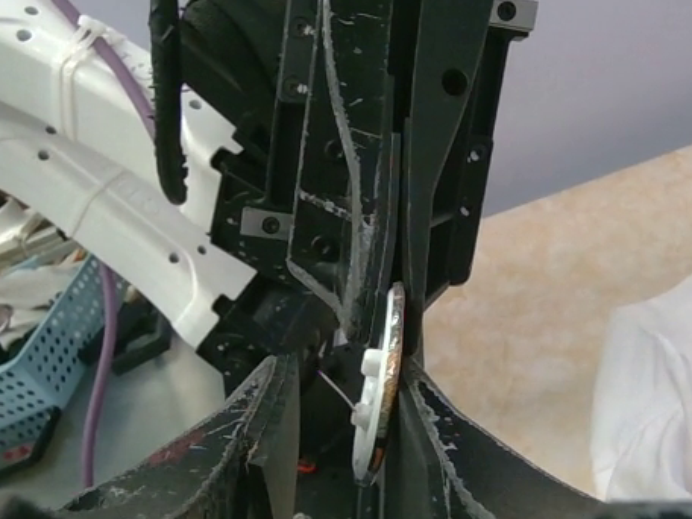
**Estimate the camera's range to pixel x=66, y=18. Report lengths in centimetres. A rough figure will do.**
36

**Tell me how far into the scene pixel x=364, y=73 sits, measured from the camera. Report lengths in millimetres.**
181

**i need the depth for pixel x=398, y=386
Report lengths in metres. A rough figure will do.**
0.13

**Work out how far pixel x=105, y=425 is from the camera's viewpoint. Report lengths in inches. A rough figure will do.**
27

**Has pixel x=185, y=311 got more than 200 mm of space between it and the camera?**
Yes.

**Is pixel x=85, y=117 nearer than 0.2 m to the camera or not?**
No.

